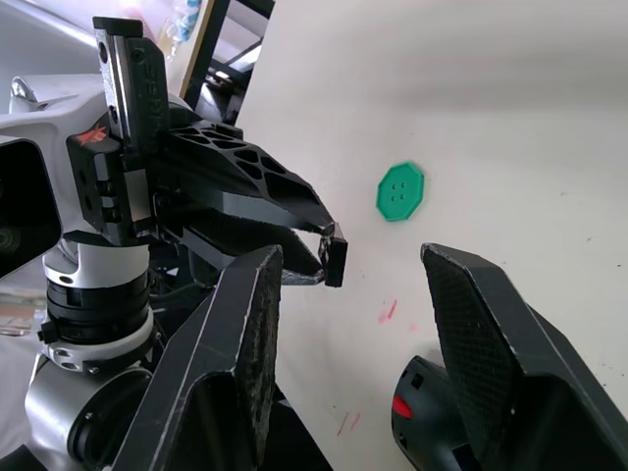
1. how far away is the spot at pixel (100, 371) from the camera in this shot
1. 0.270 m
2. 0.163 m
1
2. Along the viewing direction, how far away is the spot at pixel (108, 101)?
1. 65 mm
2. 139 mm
2
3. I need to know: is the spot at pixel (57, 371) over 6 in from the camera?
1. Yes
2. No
1
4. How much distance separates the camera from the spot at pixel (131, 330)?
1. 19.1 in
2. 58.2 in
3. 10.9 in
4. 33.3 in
3
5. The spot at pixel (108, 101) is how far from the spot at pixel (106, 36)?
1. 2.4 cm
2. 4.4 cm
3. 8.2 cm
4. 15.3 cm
1
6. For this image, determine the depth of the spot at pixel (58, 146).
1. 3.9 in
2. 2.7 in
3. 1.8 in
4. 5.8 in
4
